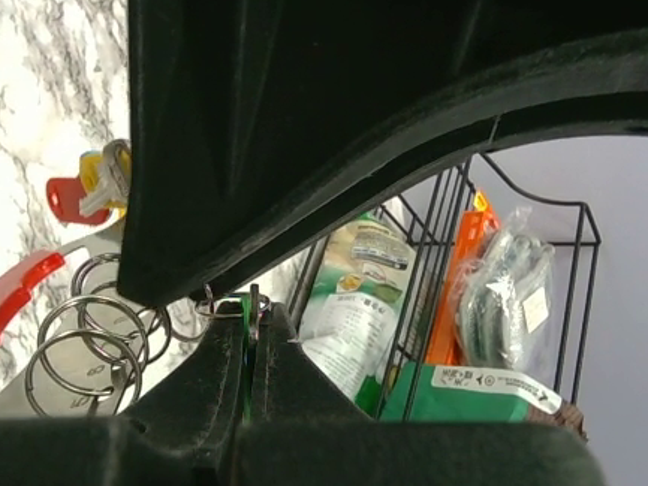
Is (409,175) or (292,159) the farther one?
(409,175)

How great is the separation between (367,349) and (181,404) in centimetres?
47.2

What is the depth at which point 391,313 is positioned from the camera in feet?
1.87

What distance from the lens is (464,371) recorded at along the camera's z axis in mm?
485

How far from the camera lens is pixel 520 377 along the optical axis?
0.45 metres

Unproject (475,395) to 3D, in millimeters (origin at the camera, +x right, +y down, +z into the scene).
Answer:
(116, 118, 465)

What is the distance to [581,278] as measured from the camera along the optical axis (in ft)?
2.25

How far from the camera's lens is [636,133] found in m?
0.12

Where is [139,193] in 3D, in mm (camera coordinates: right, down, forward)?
(-39, -11, 123)

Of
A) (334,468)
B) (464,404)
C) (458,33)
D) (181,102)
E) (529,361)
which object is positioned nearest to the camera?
(334,468)

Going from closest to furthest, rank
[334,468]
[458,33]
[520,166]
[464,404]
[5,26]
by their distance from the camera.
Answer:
[334,468], [458,33], [5,26], [464,404], [520,166]

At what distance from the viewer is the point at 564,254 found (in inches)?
27.50

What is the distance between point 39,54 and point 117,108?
0.07 meters

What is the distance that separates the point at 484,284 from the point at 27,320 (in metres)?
0.38

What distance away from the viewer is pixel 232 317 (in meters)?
0.13

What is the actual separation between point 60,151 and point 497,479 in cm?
44.8

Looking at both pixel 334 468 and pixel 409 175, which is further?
pixel 409 175

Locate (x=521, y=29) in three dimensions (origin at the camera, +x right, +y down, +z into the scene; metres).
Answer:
(0.031, -0.033, 0.093)

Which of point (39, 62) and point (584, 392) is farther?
point (584, 392)

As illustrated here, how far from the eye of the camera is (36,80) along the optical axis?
1.341 ft

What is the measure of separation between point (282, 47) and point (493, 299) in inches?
17.94

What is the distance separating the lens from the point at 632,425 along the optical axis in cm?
69.9

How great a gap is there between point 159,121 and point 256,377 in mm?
57
